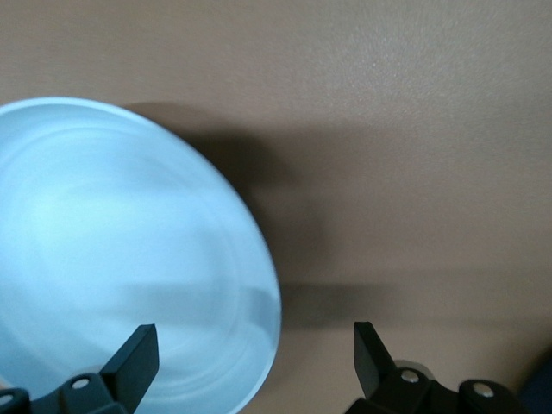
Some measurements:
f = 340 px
How far away does point (223, 108) sit from the point where this was shot? (Unit: m) Number only.
0.165
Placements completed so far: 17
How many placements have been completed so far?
So far, 17 placements have been completed.
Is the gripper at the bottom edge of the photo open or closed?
It is open.
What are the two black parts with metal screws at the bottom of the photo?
The fingers of the gripper.
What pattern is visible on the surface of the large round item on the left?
Faint concentric rings are visible on its surface.
Can you tell how far point (468, 298) is from the camera? (Unit: m) Number only.
0.173
I'd like the distance from the camera to the blue plate at (113, 259). (Unit: m) Number only.
0.193
